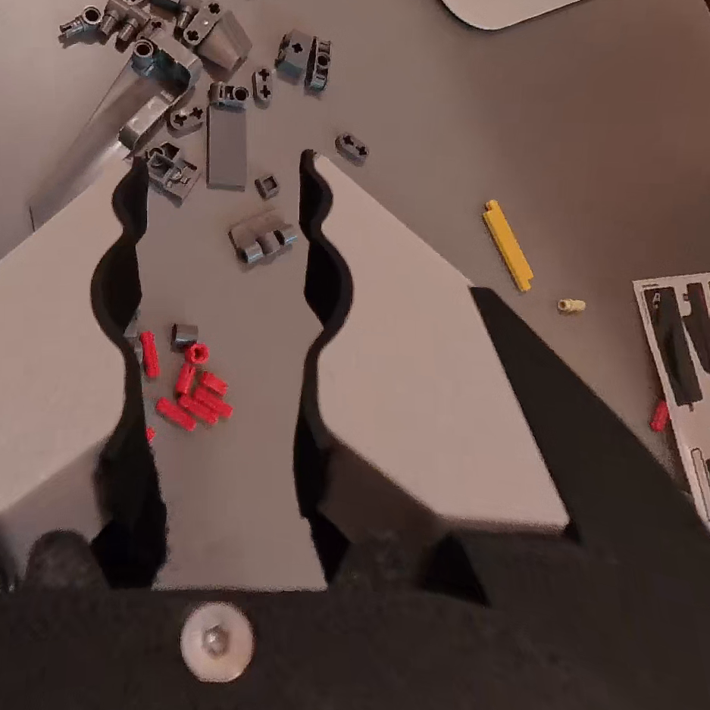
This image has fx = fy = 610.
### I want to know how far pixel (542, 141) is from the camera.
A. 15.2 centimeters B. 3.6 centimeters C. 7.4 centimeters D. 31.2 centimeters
D

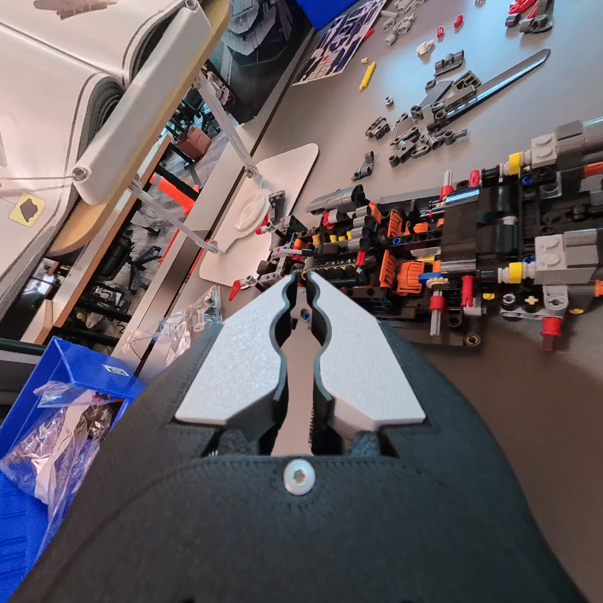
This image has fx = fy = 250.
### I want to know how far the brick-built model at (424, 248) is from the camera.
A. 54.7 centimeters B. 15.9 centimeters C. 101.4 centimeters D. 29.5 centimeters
B

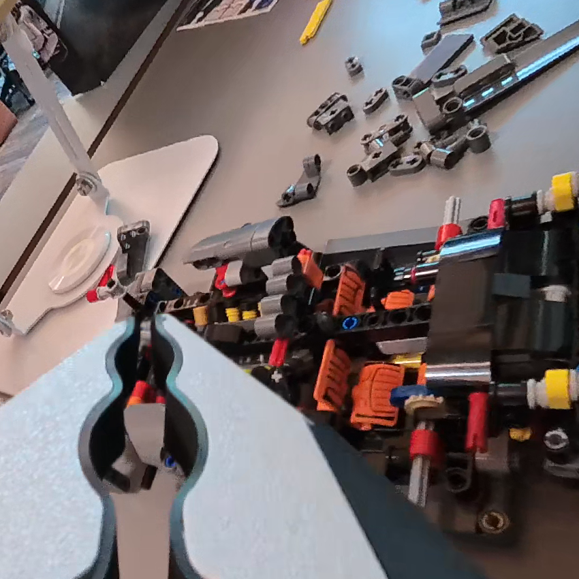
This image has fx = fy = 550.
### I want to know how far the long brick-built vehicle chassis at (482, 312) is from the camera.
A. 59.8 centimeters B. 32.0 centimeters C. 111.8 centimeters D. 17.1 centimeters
D

